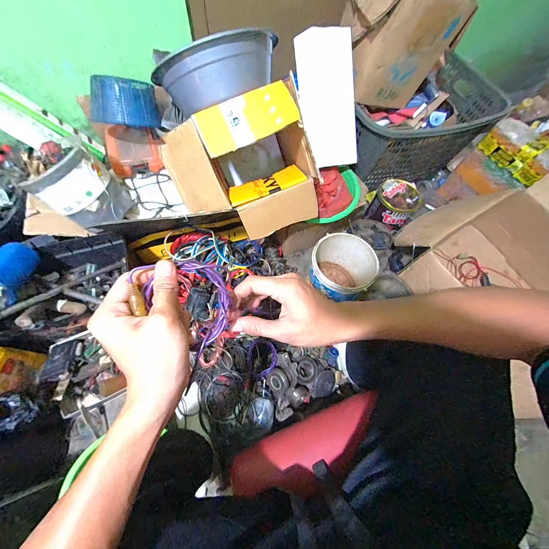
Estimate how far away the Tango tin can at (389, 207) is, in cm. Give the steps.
Edges: (413, 183), (390, 228)
Real span ~ 18.6 cm
Span in pixels = sqrt((413 - 390)**2 + (228 - 183)**2) = 51 px
Focal length ~ 250 px
Distance from the camera = focal length * real span / span in pixels = 250 * 18.6 / 51 = 91.2 cm
